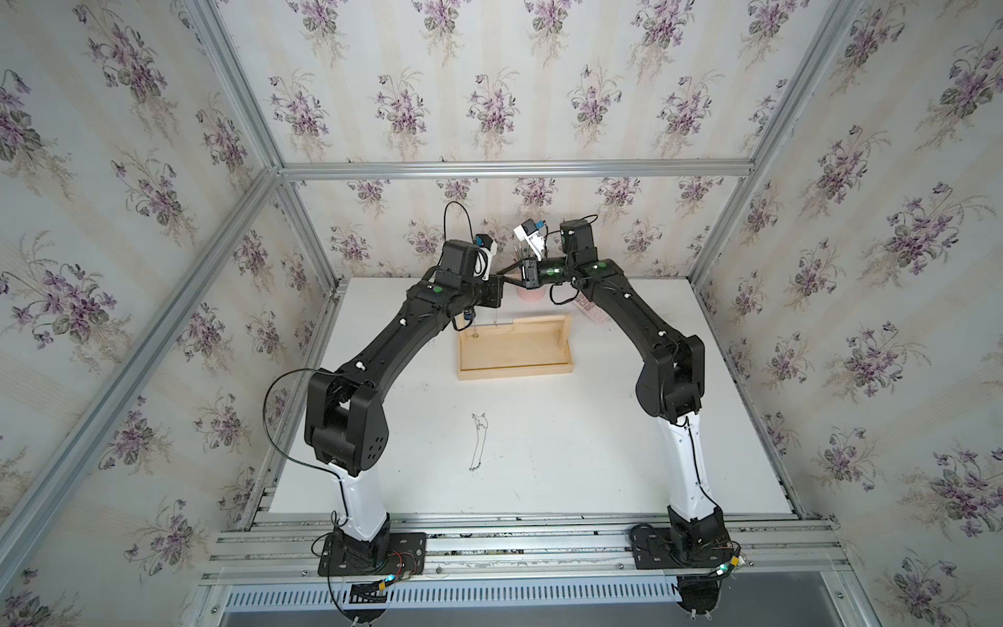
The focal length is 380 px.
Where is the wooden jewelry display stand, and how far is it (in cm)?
(541, 347), 106.3 cm
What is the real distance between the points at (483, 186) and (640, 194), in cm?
43.6
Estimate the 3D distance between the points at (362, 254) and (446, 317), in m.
0.690
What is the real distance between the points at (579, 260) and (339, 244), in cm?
76.4
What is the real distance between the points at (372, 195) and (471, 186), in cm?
27.4
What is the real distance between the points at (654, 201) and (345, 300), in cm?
96.0
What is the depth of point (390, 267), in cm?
122.9
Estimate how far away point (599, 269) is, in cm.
74.0
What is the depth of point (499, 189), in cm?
104.4
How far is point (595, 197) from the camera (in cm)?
106.7
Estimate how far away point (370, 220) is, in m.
1.094
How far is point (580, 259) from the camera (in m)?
0.769
